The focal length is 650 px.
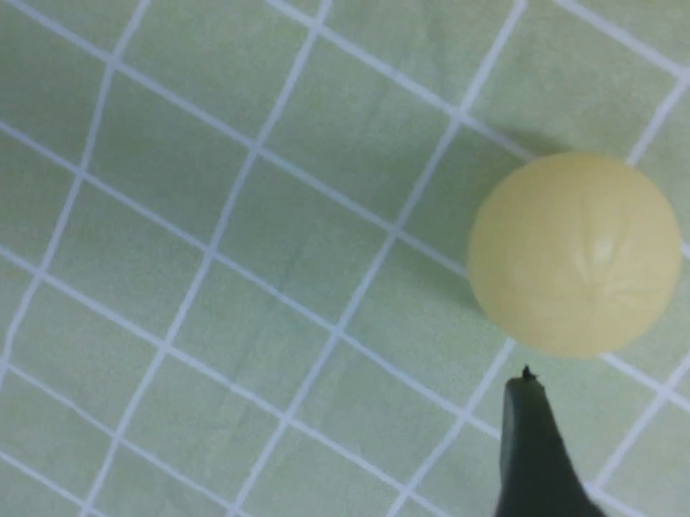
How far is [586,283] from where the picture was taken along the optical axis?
6.28 inches

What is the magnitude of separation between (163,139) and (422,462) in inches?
5.46

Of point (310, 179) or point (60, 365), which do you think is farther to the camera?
point (60, 365)

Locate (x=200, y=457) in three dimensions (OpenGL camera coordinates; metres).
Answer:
(-0.053, -0.073, -0.240)

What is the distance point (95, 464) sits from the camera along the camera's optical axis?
0.824ft

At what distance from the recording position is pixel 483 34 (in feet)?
0.612

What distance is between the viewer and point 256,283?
0.219m

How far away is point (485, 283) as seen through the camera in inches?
6.76

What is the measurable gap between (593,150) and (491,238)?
4.9 cm

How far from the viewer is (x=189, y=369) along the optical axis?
0.232 m

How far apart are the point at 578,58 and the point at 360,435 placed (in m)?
0.139

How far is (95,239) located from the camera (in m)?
0.227

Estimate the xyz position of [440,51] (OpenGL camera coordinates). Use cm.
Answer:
(2.8, 6.0, -19.0)

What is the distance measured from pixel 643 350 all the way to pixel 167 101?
17.0 cm

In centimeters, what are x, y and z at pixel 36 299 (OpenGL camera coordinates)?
(-10.9, -1.5, -23.7)

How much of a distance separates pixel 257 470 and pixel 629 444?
0.129 m

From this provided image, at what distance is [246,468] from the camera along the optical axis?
0.237 metres

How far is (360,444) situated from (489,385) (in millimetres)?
50

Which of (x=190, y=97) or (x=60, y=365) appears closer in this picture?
(x=190, y=97)

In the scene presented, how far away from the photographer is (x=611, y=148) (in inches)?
7.42
